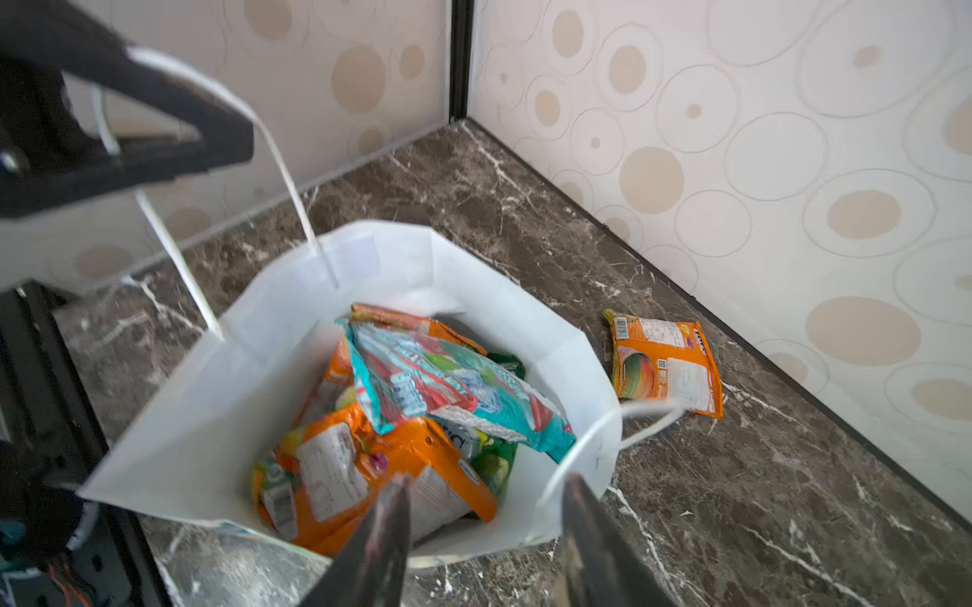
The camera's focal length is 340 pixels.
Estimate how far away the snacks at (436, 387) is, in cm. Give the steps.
Actual size ≈ 13.6 cm
Edges: (353, 374), (556, 406)
Size in pixels = √((556 - 353)² + (406 - 374)²) = 206 px
Depth = focal length · actual size / size in pixels = 340 · 13.6 / 206 = 22.4 cm
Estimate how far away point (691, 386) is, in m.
0.460
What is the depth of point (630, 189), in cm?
58.6
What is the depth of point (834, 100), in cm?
36.2
